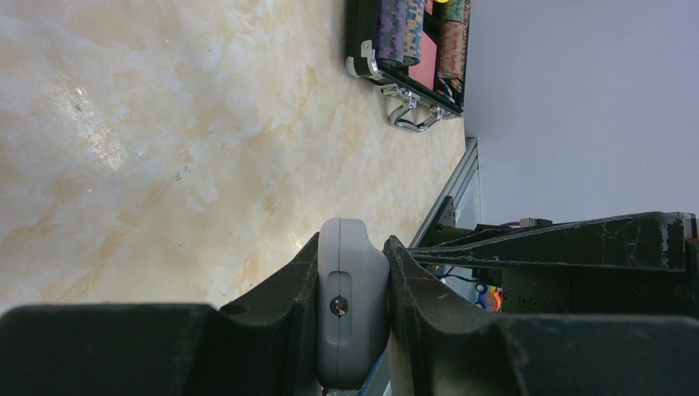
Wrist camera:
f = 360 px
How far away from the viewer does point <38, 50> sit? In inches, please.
5.8 inches from the camera.
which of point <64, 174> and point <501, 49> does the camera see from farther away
That would be point <501, 49>.
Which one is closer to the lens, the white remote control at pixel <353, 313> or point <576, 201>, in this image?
The white remote control at pixel <353, 313>, by the look of it.
